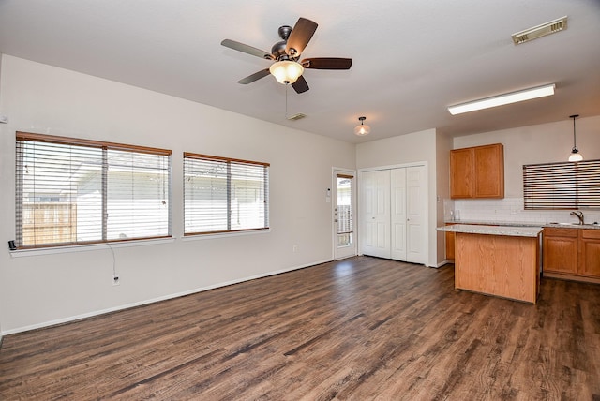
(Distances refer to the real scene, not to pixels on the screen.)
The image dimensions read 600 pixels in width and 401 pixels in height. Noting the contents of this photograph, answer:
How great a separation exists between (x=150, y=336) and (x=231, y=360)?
1004mm

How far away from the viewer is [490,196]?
5.59 meters

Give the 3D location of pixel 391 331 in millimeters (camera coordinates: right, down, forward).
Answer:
(940, 1345, 2834)

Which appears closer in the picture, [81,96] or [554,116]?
[81,96]

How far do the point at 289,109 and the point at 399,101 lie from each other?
5.46ft

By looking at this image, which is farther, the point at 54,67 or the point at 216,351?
the point at 54,67

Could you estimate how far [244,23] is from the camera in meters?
2.32

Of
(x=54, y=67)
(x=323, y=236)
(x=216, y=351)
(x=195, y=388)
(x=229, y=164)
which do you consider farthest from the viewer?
(x=323, y=236)

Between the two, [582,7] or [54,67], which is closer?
[582,7]

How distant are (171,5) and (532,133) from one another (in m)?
6.40

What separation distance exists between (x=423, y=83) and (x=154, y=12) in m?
2.98

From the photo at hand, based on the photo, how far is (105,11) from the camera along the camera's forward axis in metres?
2.17

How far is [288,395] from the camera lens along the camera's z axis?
1902 millimetres

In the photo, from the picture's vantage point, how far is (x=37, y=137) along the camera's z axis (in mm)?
2912

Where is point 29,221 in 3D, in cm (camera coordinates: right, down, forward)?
(-285, 22, 291)

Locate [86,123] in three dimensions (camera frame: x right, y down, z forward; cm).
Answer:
(-249, -90, 321)

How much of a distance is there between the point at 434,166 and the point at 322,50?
3.84 m

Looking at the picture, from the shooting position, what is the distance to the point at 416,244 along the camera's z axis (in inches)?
228

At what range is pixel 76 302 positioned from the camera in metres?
3.12

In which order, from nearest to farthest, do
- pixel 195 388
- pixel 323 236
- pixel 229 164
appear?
pixel 195 388 < pixel 229 164 < pixel 323 236

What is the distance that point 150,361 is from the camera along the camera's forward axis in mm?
2334

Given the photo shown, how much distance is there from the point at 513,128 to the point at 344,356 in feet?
18.9

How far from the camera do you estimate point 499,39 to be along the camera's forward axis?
254 centimetres
